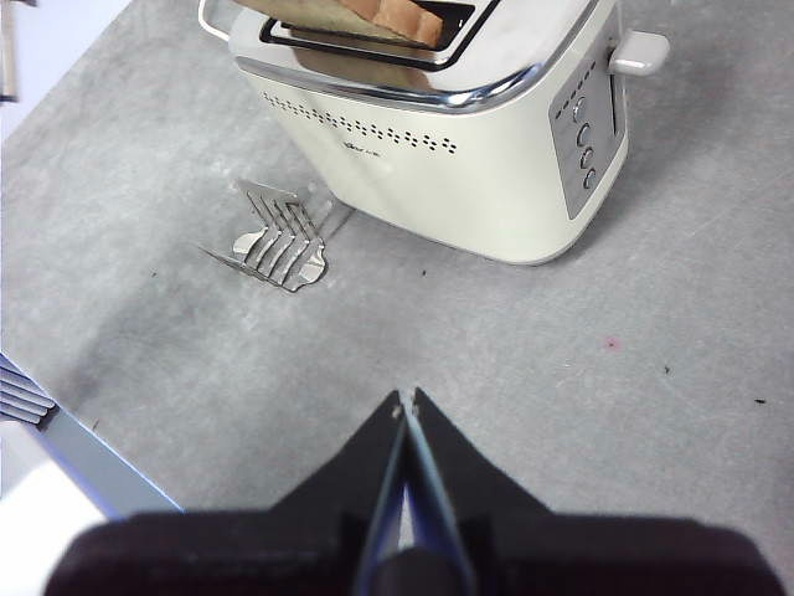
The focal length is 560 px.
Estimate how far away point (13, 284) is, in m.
0.663
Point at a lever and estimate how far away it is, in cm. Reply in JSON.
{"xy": [638, 49], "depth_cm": 31.7}
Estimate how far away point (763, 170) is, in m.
0.400
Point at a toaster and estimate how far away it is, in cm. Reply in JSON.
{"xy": [496, 148], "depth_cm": 30.9}
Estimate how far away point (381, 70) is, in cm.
31.4
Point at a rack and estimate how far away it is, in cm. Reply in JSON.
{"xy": [284, 236], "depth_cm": 54.1}
